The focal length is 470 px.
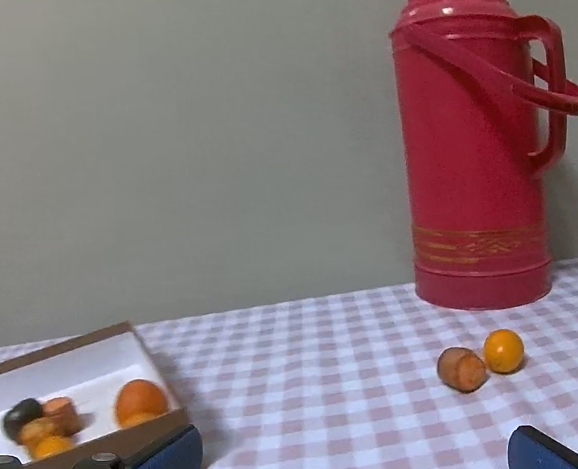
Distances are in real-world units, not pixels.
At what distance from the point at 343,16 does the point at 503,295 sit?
379 millimetres

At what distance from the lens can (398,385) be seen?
1.041 feet

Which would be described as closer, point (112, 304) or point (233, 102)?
point (233, 102)

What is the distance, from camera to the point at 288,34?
54.0 centimetres

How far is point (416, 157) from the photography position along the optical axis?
45.3cm

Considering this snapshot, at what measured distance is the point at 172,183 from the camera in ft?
1.893

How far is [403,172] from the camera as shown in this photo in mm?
559

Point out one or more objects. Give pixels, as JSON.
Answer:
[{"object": "brown box", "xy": [144, 362]}]

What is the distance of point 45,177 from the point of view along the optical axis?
584mm

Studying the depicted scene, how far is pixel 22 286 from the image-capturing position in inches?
24.09

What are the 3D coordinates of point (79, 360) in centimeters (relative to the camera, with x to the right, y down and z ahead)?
(-20.5, 11.1, 40.7)

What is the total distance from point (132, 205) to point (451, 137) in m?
0.393

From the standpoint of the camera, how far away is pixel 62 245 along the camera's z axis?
598 millimetres

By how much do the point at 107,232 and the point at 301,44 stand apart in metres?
0.341

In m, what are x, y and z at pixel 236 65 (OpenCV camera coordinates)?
(-0.069, -0.210, 0.550)

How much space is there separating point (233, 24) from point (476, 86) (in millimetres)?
312

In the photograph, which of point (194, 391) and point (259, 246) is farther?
point (259, 246)

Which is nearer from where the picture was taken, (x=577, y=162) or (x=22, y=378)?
(x=22, y=378)
